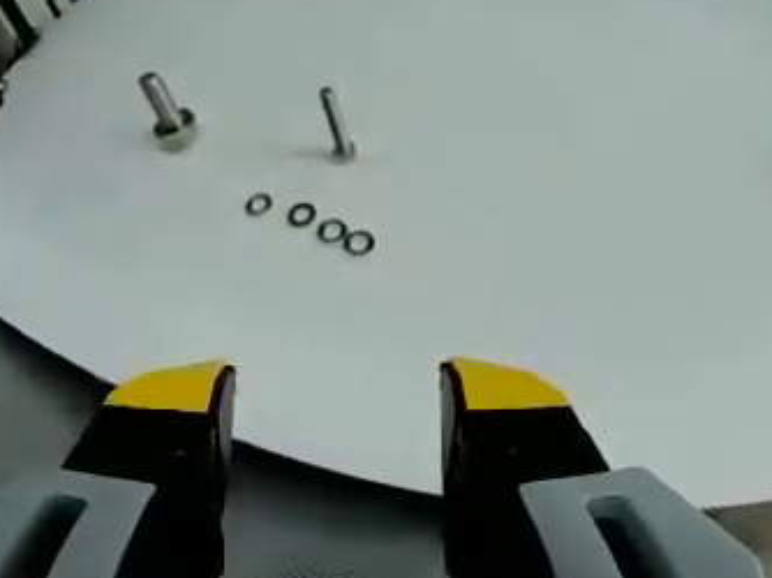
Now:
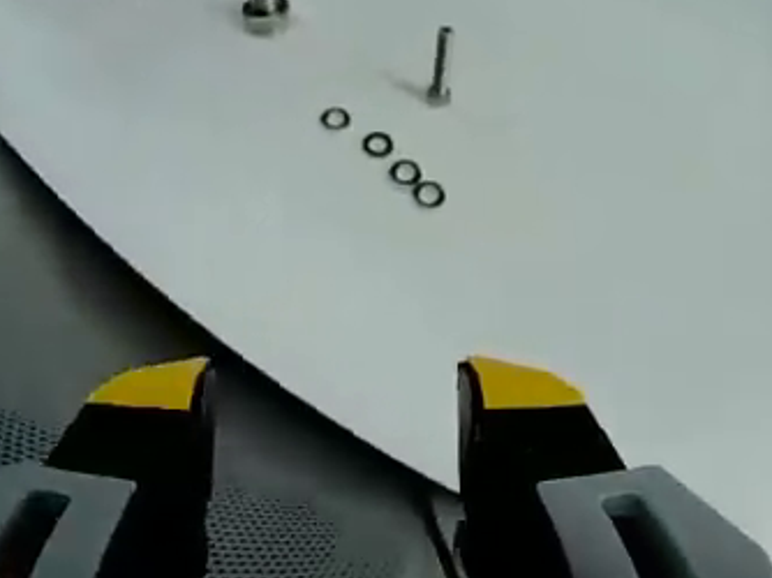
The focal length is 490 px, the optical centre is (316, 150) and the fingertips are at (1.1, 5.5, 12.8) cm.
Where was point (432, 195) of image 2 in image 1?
[362, 242]
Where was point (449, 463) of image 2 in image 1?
[434, 470]
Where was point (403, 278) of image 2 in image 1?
[355, 324]
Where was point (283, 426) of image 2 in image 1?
[288, 491]
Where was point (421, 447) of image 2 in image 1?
[416, 466]
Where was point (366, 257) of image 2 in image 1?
[316, 316]
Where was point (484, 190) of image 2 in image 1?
[411, 220]
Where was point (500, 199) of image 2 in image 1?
[428, 222]
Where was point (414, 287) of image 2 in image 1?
[368, 328]
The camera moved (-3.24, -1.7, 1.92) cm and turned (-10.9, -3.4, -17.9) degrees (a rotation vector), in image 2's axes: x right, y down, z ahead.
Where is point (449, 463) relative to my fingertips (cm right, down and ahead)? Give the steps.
Same point in image 1: (434, 470)
Lens distortion: too large to triangulate
Estimated depth ≈ 19.4 cm
Right of the camera ≈ 6.4 cm
Down from the camera ≈ 15.1 cm
From the fingertips = (right, down, depth) - fingertips = (6.4, 15.1, 19.4) - (1.1, 5.5, 12.8) = (5.3, 9.6, 6.6) cm
Between the fingers? no
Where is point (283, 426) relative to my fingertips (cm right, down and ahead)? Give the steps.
Same point in image 1: (288, 491)
Lens distortion: too large to triangulate
Estimated depth ≈ 21.4 cm
Right of the camera ≈ -1.6 cm
Down from the camera ≈ 13.6 cm
From the fingertips = (right, down, depth) - fingertips = (-1.6, 13.6, 21.4) - (1.1, 5.5, 12.8) = (-2.7, 8.1, 8.6) cm
Between the fingers? no
